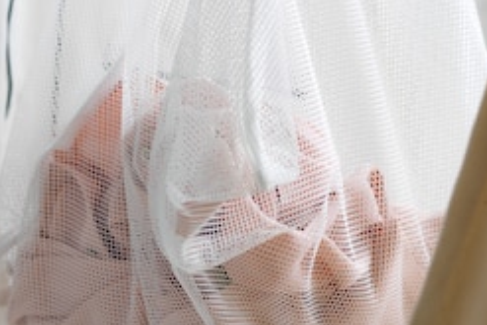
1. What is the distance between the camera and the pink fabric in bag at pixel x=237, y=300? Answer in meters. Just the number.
1.47
